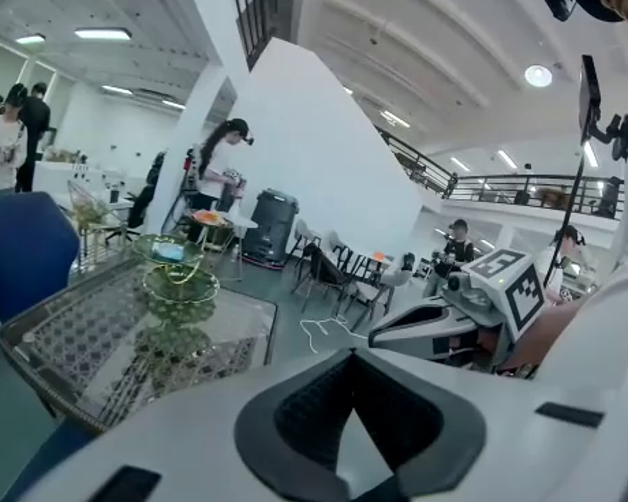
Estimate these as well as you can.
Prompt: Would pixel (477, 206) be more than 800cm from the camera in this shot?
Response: no

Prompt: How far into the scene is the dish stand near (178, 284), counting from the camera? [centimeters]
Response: 61.9cm

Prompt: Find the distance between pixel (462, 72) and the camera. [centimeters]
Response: 328.5cm

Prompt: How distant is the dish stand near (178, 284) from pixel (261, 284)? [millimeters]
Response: 1853mm

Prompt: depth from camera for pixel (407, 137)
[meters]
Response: 5.347m

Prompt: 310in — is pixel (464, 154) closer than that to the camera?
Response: yes

